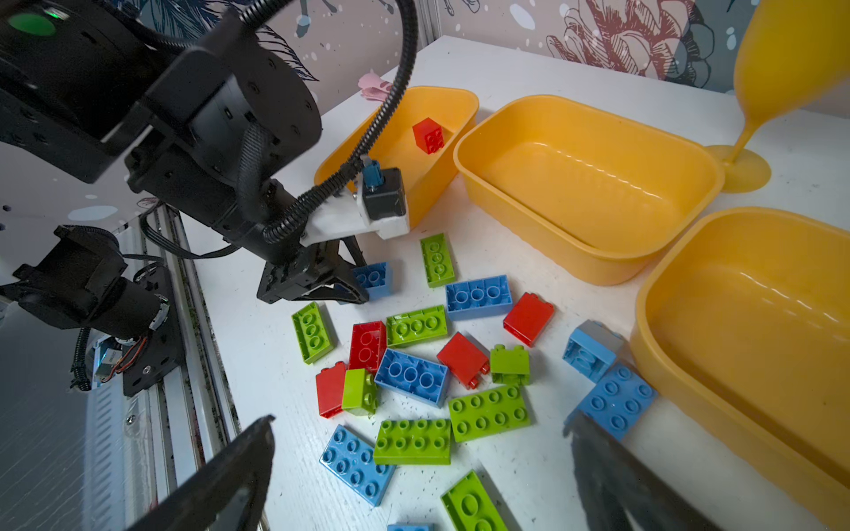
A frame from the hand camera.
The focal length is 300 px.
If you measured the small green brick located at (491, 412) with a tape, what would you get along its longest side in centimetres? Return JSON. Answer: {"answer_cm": 6.3}
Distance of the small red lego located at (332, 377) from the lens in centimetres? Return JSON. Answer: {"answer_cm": 29.9}
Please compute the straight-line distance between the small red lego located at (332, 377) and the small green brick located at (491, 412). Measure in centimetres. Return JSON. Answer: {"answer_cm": 15.6}
